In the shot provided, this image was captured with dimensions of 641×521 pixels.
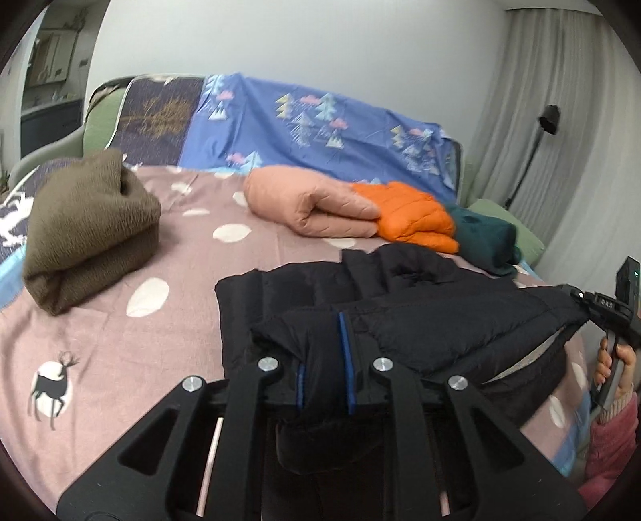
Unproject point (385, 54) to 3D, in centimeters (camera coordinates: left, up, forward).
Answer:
(-36.3, 113.4, 102.0)

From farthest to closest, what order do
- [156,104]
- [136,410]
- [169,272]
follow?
[156,104], [169,272], [136,410]

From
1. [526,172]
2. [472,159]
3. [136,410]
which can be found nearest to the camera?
[136,410]

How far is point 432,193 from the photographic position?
48.65 inches

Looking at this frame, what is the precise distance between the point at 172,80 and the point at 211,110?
0.327 metres

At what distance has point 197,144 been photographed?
0.869 metres

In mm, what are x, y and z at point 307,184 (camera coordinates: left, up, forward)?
(26, 133, 451)

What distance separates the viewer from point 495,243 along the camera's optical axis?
0.491m

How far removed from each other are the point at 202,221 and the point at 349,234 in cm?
30.1

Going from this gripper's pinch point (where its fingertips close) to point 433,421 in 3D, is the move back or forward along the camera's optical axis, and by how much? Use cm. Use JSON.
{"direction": "back", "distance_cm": 6.6}

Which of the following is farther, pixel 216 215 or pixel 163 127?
pixel 163 127

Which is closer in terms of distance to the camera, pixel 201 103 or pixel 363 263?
pixel 363 263

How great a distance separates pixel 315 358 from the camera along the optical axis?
0.091 metres

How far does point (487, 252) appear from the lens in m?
0.505

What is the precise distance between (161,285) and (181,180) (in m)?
0.493

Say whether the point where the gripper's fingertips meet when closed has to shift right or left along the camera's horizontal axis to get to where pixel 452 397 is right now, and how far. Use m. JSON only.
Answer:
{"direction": "right", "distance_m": 0.042}

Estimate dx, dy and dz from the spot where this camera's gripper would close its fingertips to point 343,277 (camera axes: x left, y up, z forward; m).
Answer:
(-0.028, 0.008, 0.170)

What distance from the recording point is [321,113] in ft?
3.423

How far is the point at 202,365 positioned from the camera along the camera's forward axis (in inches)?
8.53

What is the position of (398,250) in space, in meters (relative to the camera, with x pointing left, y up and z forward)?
(-0.116, 0.007, 0.361)

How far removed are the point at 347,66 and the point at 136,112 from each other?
111.9 cm

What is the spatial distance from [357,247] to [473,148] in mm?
1621

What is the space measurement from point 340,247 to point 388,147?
0.918 meters

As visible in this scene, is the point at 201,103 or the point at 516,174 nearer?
the point at 201,103

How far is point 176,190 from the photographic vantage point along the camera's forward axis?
0.588 metres

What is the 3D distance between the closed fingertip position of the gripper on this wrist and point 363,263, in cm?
21.2

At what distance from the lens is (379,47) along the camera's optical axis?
990 millimetres
